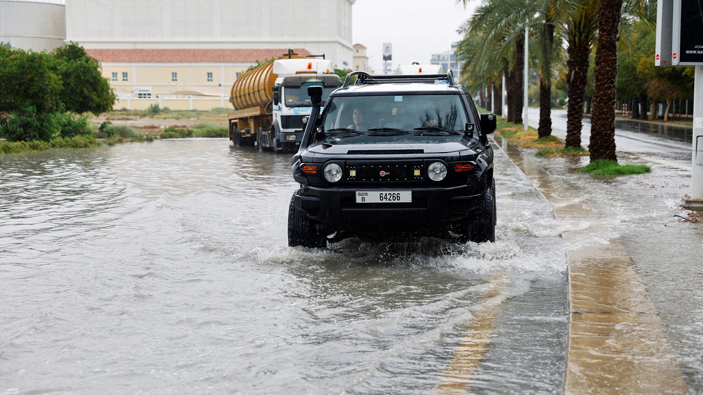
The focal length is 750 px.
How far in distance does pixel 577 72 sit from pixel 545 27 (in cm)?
701

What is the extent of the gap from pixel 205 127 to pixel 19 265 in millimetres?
45610

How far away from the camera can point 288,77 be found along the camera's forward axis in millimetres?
26953

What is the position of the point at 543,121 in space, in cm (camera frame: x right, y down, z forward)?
(705, -280, 2745)

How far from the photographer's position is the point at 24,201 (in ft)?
41.7

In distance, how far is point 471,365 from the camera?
430 centimetres

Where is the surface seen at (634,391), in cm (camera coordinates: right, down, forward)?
(140, 96, 368)

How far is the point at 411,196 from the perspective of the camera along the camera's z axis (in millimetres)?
6777

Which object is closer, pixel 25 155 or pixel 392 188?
pixel 392 188

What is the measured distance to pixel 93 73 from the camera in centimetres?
3903

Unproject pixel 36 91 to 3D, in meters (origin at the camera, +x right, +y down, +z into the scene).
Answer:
(-12.22, -4.11, 28.95)

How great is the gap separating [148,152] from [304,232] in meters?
22.7

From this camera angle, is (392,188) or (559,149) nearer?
(392,188)

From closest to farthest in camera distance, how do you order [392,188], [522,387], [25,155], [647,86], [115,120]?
[522,387]
[392,188]
[25,155]
[647,86]
[115,120]

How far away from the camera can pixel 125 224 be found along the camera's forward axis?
33.7 ft

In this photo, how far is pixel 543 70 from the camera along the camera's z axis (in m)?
28.0

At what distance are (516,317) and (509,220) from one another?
460 centimetres

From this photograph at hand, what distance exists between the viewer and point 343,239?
26.9ft

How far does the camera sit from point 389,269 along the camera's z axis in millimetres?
7035

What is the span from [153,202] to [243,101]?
21246mm

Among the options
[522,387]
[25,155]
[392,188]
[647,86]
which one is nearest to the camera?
[522,387]

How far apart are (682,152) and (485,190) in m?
17.2
